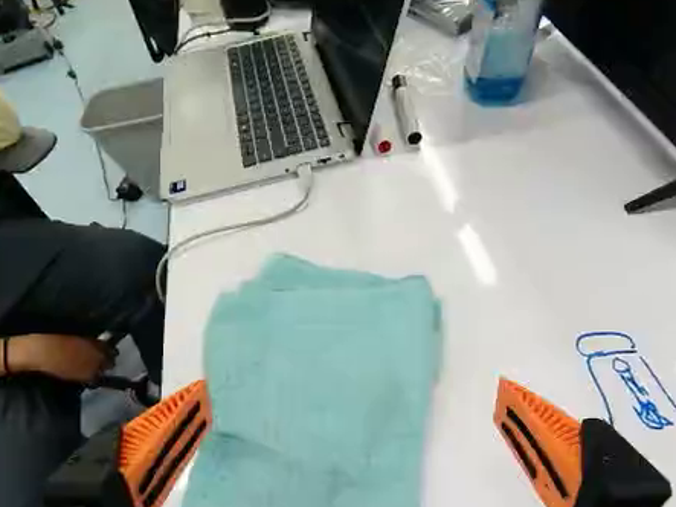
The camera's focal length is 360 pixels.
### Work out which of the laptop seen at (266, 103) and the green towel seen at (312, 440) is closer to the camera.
The green towel

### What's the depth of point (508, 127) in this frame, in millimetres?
About 437 millimetres

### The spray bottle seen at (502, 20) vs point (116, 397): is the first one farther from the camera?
No

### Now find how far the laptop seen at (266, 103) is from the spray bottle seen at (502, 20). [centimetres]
About 28.2 centimetres

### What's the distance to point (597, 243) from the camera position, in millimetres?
About 326 millimetres

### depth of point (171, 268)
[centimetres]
About 37.3 centimetres

